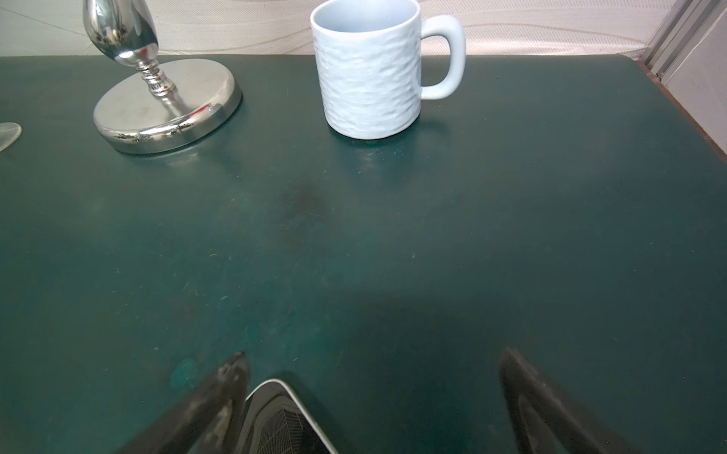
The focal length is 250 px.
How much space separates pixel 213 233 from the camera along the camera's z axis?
8.16 inches

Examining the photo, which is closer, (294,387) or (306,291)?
(294,387)

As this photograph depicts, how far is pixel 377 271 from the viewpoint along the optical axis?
18.1 cm

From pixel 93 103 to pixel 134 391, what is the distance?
391 mm

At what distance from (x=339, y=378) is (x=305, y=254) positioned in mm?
82

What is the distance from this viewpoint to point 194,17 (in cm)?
39.6

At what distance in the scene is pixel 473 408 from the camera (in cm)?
13.4

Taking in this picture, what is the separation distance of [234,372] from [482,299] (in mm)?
143

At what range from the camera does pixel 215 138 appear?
28.1 cm

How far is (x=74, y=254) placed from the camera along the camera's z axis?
0.203m

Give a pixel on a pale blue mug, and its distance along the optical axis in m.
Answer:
(370, 74), 0.222 m

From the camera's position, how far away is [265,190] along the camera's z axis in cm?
23.1

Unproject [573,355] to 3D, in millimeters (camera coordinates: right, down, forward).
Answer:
(116, 72, 145)

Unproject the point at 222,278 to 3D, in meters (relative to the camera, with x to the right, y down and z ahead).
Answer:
(-0.107, 0.038, 0.184)

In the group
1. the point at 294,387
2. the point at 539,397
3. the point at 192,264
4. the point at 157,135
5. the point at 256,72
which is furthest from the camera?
the point at 256,72

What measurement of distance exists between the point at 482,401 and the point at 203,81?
39.9 cm

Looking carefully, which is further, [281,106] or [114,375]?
[281,106]

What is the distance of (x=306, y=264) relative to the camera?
187 mm
